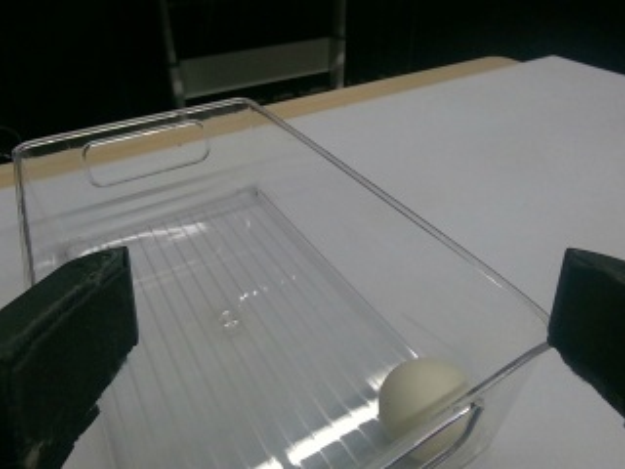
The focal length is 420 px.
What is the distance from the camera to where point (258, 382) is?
0.705ft

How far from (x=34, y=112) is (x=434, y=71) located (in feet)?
4.237

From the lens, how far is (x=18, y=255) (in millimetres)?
288

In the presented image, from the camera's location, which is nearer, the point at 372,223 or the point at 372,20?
the point at 372,223

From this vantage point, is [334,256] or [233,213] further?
[233,213]

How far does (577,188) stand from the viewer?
0.366 m

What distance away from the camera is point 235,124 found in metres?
0.309

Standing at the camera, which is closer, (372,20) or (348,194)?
(348,194)

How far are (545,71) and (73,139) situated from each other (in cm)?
62.1

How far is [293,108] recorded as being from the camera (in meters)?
0.528

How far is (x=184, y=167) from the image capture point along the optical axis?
0.343 metres

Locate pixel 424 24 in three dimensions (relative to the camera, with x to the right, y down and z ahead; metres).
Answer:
(0.422, -0.791, 1.593)

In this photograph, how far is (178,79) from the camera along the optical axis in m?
1.615

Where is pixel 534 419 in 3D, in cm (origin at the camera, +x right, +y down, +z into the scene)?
(10.6, 8.8, 20.3)

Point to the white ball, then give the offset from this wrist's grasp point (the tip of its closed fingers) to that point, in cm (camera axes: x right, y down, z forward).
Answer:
(422, 391), offset (3.5, 5.6, 5.5)

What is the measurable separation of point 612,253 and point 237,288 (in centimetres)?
26.1

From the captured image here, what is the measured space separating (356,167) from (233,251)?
0.153 metres

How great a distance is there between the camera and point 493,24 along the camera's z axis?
1167mm
